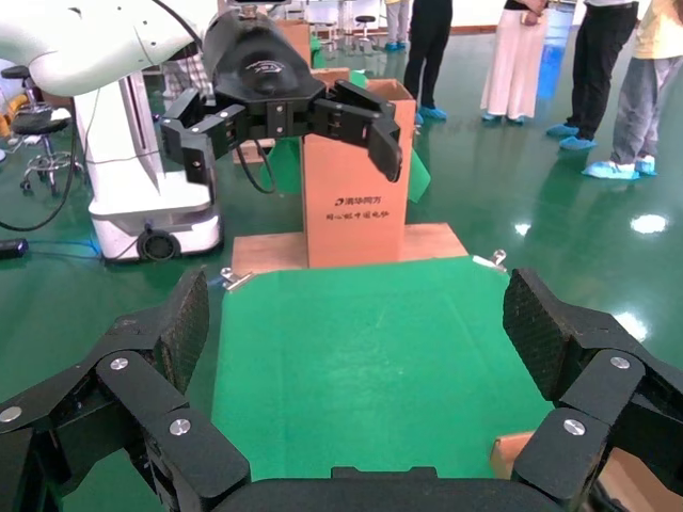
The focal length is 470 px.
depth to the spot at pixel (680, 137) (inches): 148
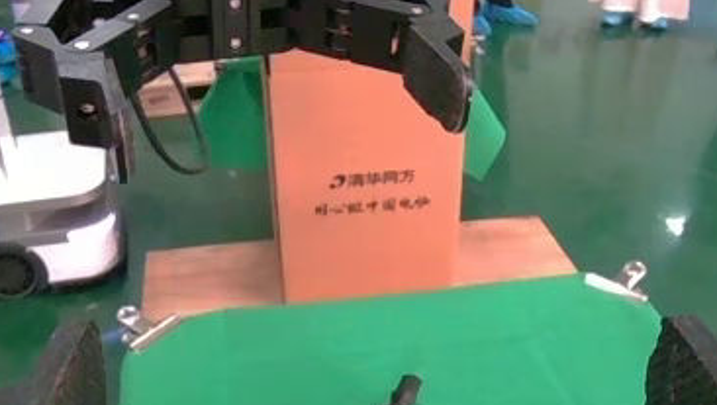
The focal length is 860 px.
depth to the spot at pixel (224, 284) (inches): 92
